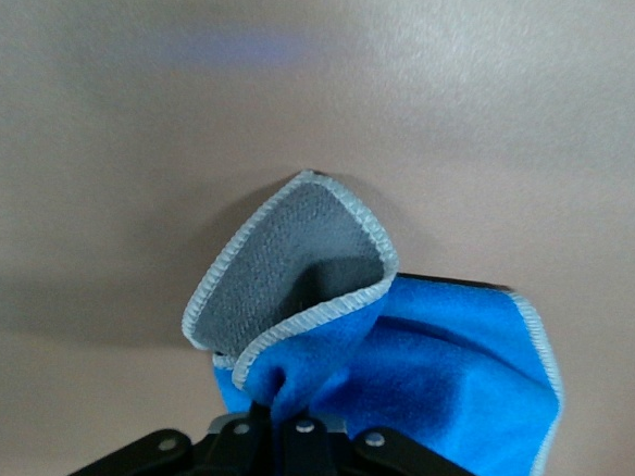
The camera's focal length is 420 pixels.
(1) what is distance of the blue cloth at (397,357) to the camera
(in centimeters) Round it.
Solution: 16 centimeters.
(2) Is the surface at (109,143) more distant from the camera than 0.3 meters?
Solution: No.
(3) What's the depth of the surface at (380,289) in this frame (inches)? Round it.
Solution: Estimated at 5 inches.
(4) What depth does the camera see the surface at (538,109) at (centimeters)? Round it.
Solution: Looks like 14 centimeters.
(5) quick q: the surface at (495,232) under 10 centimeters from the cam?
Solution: No.
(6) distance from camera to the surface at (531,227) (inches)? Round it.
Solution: Approximately 6 inches.
